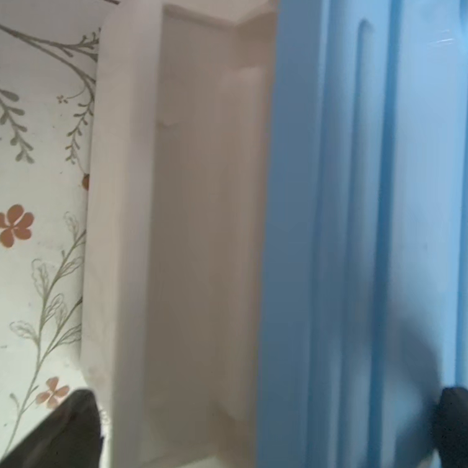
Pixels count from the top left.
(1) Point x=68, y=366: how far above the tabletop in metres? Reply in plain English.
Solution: Relative to the tabletop, the height of point x=68, y=366 is 0.000 meters.
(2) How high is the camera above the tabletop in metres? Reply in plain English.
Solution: The lens's height over the tabletop is 0.218 meters.
